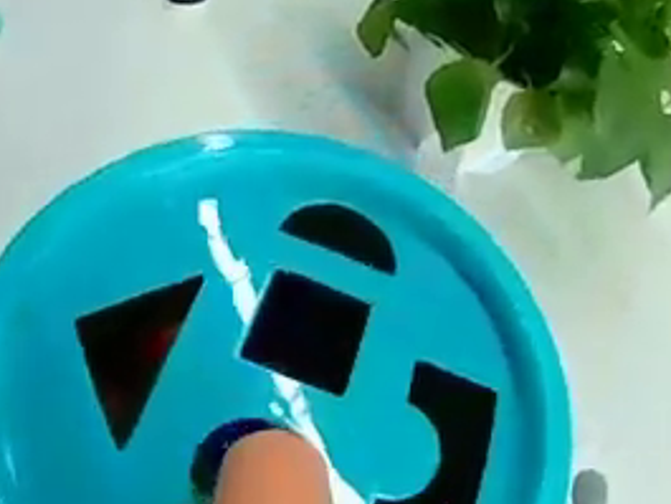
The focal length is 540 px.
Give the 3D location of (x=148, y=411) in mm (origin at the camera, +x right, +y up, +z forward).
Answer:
(-53, -46, 142)

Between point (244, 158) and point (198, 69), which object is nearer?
point (244, 158)

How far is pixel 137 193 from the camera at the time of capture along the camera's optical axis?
0.17 m

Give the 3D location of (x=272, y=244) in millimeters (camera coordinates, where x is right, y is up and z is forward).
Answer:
(-21, 3, 180)

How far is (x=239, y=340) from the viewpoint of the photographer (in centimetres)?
16.0

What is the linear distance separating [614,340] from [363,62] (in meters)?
0.38

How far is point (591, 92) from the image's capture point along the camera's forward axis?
13.58 inches

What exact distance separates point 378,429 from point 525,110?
0.27m

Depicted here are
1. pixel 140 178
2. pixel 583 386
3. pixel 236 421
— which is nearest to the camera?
pixel 236 421

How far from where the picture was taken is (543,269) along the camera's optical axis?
0.46m

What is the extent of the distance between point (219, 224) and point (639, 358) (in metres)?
0.44

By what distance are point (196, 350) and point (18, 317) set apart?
0.06 meters

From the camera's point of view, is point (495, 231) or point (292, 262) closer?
point (292, 262)

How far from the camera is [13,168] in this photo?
388 millimetres

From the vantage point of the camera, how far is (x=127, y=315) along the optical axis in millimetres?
155

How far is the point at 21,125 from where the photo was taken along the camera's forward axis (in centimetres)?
41.2

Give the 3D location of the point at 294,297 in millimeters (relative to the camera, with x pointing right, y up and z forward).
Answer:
(-13, -15, 172)

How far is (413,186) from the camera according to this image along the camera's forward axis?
20.0 centimetres

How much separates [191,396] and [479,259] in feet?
0.37

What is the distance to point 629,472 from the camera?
379mm

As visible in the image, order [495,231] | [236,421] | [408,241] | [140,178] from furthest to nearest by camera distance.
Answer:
[495,231], [408,241], [140,178], [236,421]

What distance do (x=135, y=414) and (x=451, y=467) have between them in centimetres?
9.9
